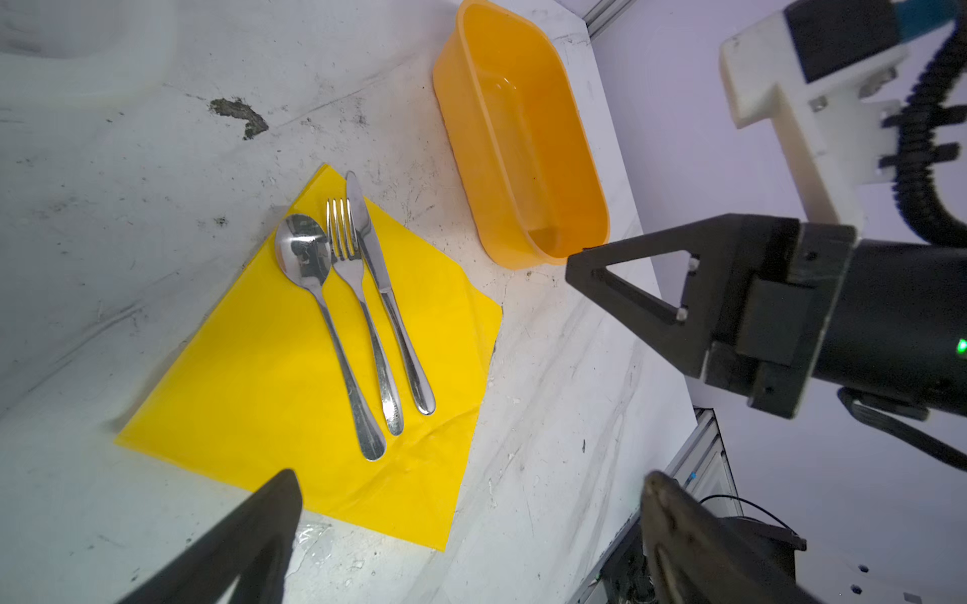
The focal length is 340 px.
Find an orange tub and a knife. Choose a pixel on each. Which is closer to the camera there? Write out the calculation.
Orange tub: at (519, 141), depth: about 41.9 cm
Knife: at (421, 388), depth: about 26.9 cm
Comparison: 26.9 < 41.9
Closer to the camera: knife
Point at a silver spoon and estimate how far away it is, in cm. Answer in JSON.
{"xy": [303, 250], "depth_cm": 22.4}
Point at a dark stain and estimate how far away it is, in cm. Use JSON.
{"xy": [226, 107], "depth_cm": 22.5}
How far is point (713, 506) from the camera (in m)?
0.56
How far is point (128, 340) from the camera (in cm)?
17.5
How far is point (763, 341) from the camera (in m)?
0.12
